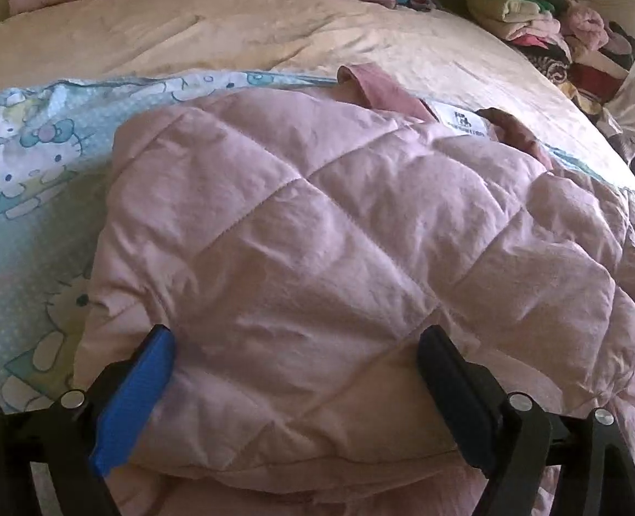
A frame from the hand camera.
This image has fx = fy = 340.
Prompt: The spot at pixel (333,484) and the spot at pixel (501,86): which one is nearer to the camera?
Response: spot at pixel (333,484)

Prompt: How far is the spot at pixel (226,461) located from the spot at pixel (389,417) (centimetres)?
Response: 4.5

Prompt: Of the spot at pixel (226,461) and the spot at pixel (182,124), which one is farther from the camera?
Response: spot at pixel (182,124)

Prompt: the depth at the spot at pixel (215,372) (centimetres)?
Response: 8.9

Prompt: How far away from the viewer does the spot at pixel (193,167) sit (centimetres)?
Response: 12.2

